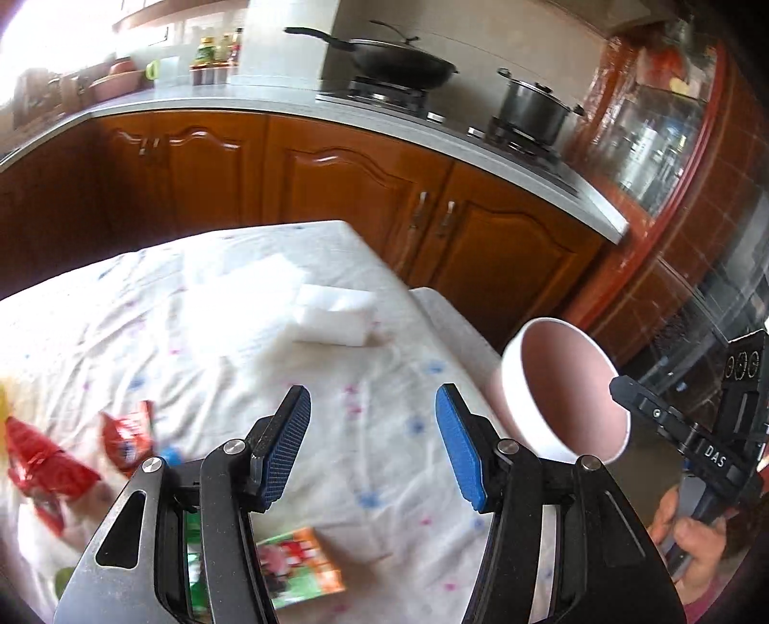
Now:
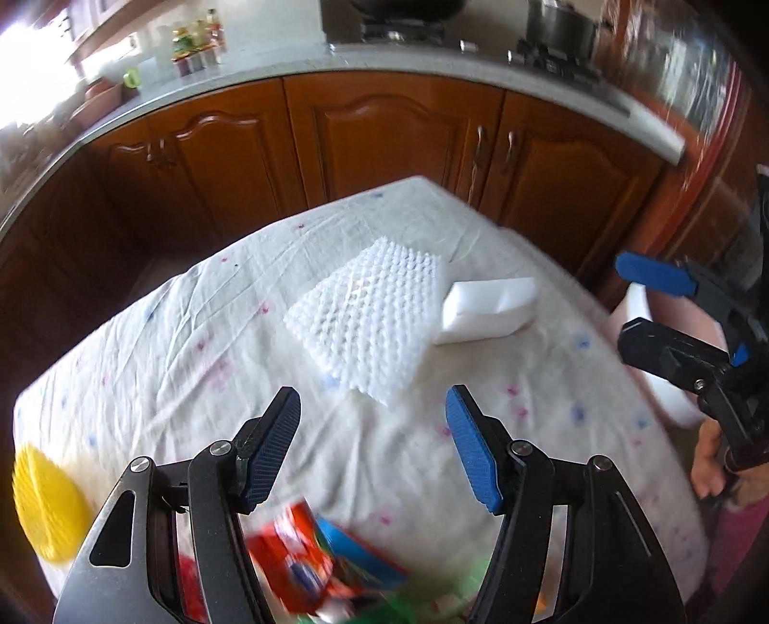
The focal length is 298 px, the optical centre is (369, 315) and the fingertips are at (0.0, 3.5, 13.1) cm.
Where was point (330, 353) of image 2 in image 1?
[214, 327]
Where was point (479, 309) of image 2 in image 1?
[317, 305]
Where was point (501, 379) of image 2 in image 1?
[343, 378]
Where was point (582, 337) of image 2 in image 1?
[437, 363]
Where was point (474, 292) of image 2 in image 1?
[318, 293]
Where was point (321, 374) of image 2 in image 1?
[205, 341]
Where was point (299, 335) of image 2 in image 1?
[200, 311]
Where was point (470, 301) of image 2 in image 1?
[313, 298]
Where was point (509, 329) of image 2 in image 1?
[352, 335]
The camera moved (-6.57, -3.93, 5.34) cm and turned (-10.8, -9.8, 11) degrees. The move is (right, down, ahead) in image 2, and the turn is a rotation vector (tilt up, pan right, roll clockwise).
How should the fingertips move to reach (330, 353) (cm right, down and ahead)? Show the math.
In image 1: (214, 327)
Lens distortion: noticeable, but triangulation still works here
Corrected for the turn = (214, 327) rotated by (10.8, 9.8, -11) degrees = (273, 295)
Shift in y = 295 - 353 = -58 px
Pixels from centre = 295 - 315 = -20 px
Depth = (focal length · move down - pixels from centre · move ahead) / shift = (298 · (-3.93) - (-20) · 5.34) / (-58) = (-1171.14 - (-106.8)) / (-58) = -1064.34 / (-58) = 18.4 cm
Right of the camera = (x - centre x) · depth / focal length = (330 - 369) · 18.4 / 298 = -2.4 cm
Down from the camera = (y - centre y) · depth / focal length = (353 - 315) · 18.4 / 298 = 2.3 cm
Offset = (right, down, depth) - fingertips = (-2.4, 2.3, 18.4) - (0.0, 3.5, 13.1) = (-2.4, -1.2, 5.3) cm
Is that point where the fingertips would close? no
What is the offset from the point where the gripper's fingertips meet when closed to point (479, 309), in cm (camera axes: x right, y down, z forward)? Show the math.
In image 1: (317, 305)
Lens distortion: small
Corrected for the turn = (317, 305) rotated by (10.8, 9.8, -11) degrees = (361, 254)
Shift in x = 361 - 479 = -118 px
Pixels from centre = 361 - 369 = -8 px
Depth = (focal length · move right - pixels from centre · move ahead) / shift = (298 · (-6.57) - (-8) · 5.34) / (-118) = (-1957.86 - (-42.72)) / (-118) = -1915.14 / (-118) = 16.2 cm
Right of the camera ≈ 6.3 cm
Down from the camera ≈ -0.3 cm
Offset = (right, down, depth) - fingertips = (6.3, -0.3, 16.2) - (0.0, 3.5, 13.1) = (6.3, -3.8, 3.1) cm
Is that point where the fingertips would close? no
